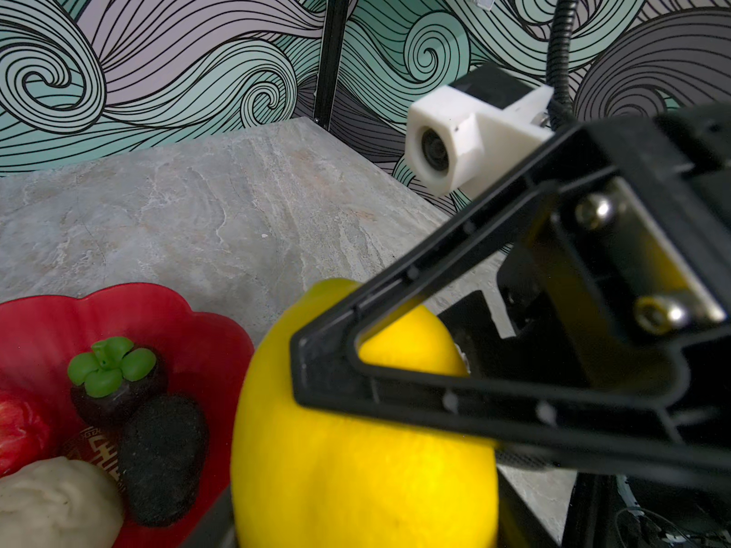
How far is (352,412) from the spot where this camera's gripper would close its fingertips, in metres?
0.047

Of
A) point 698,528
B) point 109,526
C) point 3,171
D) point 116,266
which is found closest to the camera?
point 109,526

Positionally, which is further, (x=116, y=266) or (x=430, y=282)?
(x=116, y=266)

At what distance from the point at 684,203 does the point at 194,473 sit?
10.58 inches

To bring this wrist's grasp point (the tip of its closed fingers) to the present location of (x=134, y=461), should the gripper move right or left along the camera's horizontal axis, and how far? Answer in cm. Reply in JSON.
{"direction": "left", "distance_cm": 14.7}

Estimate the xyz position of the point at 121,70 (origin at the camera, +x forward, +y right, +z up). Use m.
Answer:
(0.443, -0.346, 0.270)

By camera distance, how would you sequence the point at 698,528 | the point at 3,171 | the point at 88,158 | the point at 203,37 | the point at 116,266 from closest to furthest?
1. the point at 698,528
2. the point at 116,266
3. the point at 3,171
4. the point at 88,158
5. the point at 203,37

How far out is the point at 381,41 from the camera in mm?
613

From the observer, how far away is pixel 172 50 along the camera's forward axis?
0.477m

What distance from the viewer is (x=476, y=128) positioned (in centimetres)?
12.1

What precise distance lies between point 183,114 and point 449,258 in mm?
629

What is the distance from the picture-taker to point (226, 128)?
608mm

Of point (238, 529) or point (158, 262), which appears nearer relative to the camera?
point (238, 529)

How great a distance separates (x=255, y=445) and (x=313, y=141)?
2.144 ft

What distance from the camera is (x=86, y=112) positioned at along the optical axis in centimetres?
43.6

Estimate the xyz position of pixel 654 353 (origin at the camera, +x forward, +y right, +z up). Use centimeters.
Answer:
(4.8, 4.5, -1.2)

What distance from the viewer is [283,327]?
78 mm

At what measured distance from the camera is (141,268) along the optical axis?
0.349 metres

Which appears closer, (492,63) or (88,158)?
(88,158)

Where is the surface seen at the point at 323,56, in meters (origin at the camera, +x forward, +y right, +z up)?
(0.679, -0.091, 0.441)

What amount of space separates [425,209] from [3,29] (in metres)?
0.584

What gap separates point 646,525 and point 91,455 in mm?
482

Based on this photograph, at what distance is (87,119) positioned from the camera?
1.443 ft

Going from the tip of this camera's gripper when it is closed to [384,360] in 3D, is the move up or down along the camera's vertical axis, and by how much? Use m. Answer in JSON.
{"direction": "up", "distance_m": 0.035}

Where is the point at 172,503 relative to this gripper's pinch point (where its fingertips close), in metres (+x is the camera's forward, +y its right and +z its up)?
(0.099, -0.122, -0.084)

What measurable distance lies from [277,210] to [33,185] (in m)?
0.293

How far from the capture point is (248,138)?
59.0 cm
